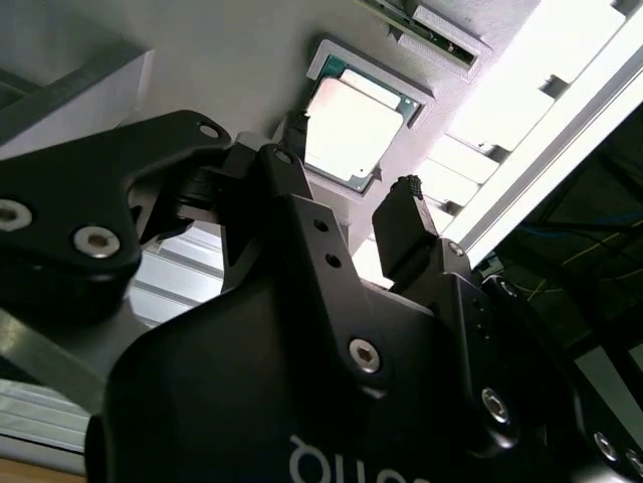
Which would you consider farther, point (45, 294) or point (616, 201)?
point (616, 201)

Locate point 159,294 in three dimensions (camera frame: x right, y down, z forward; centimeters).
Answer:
(-11.9, 4.0, 29.7)

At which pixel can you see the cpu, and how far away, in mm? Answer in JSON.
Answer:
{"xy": [351, 130], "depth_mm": 186}

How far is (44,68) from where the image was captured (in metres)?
0.191

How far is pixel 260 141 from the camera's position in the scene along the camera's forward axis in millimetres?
126

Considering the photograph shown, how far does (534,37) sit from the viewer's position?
17.7 centimetres

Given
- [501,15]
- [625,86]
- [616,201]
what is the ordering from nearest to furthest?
1. [501,15]
2. [625,86]
3. [616,201]

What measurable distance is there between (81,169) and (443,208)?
202 mm

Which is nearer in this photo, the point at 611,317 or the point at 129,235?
the point at 129,235

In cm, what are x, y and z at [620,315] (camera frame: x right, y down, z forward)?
(109.4, 27.3, 143.0)

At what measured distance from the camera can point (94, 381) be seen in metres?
0.060

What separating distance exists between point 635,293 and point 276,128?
1631 mm

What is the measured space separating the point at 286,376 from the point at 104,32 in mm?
187

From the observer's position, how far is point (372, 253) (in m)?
0.261

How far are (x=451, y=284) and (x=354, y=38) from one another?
0.123 metres

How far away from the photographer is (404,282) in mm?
134

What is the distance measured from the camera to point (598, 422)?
8.8 centimetres

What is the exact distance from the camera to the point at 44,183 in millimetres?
69
